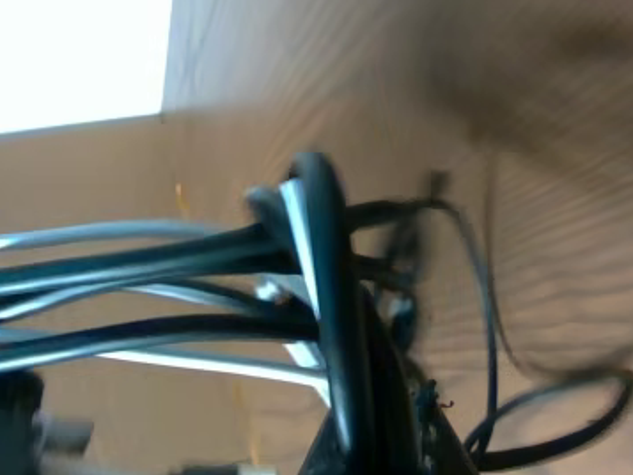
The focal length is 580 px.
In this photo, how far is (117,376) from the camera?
2.931 ft

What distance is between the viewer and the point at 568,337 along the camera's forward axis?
22.8 centimetres

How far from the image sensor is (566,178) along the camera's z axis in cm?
21.0

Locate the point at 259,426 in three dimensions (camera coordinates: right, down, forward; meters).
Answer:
(-0.080, 0.271, 0.835)

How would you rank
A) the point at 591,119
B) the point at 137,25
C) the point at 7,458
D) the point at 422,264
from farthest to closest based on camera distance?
the point at 137,25
the point at 422,264
the point at 591,119
the point at 7,458

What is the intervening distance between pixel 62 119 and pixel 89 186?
0.383 feet

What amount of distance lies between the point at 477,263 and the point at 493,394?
0.07 m

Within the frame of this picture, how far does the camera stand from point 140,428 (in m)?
0.88

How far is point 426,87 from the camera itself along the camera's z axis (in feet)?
0.92

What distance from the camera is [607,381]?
21.3 cm

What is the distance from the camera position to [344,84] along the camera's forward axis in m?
0.36

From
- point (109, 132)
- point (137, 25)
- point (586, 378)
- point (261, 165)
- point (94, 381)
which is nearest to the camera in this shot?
point (586, 378)

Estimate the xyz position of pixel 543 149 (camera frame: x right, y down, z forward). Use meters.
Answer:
(0.089, -0.034, 0.218)

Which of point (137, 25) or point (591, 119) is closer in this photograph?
point (591, 119)

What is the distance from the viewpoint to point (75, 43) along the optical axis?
2.617 ft

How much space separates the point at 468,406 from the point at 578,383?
92 mm

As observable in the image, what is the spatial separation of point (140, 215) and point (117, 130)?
0.15 meters

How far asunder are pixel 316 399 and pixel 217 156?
1.029 ft

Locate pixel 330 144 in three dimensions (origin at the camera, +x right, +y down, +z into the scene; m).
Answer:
(0.011, -0.064, 0.399)

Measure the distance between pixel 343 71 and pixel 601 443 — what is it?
25.1cm

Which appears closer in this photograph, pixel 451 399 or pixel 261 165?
pixel 451 399

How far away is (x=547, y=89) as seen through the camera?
21.0 cm

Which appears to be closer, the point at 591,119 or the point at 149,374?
the point at 591,119
